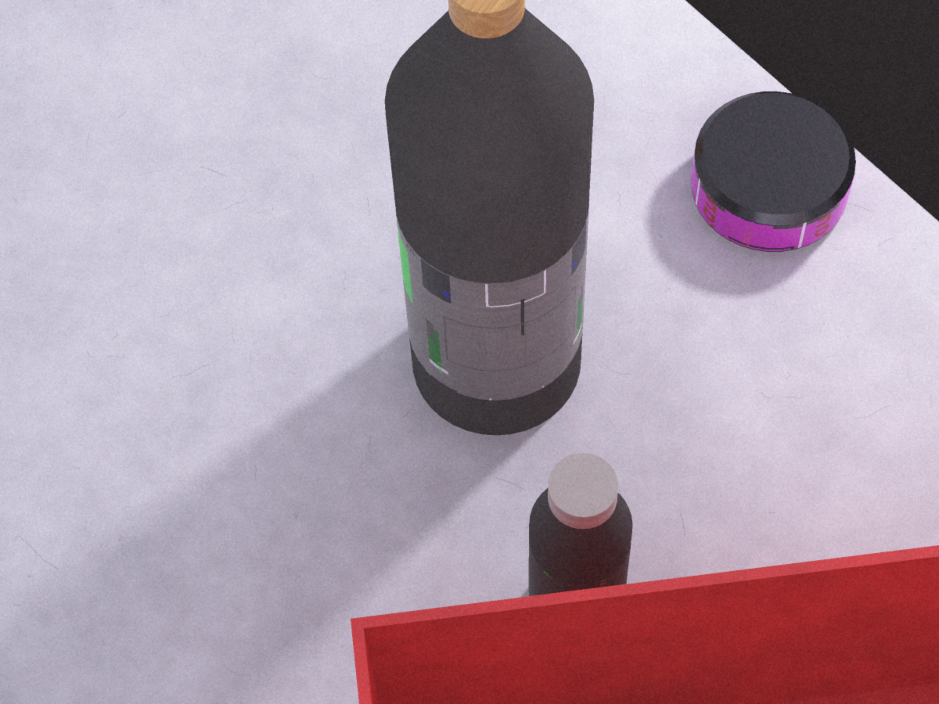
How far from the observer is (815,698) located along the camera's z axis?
963 millimetres

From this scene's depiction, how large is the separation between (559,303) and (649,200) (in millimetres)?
179

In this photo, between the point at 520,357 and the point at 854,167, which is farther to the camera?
the point at 854,167

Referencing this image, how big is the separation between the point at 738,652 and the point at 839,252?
277 mm

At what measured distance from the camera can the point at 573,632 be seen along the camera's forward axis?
2.763 ft

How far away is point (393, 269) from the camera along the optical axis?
3.554 feet

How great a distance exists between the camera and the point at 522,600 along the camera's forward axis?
0.812m

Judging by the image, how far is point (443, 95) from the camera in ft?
2.670

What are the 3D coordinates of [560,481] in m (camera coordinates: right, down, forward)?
(0.039, 0.055, 0.869)

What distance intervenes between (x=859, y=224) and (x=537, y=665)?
1.139 ft

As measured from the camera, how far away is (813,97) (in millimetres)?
1814

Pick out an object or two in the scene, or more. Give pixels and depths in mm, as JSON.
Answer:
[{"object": "can", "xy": [772, 170], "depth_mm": 1065}]

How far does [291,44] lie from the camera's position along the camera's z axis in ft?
3.789

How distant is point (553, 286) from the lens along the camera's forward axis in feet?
3.019

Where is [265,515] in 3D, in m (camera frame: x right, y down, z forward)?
(-0.102, 0.082, 1.018)

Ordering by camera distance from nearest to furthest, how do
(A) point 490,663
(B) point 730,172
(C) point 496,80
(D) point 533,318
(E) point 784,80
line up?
(C) point 496,80, (A) point 490,663, (D) point 533,318, (B) point 730,172, (E) point 784,80

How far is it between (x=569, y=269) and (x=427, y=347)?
0.317ft

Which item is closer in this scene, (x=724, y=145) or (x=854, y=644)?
(x=854, y=644)
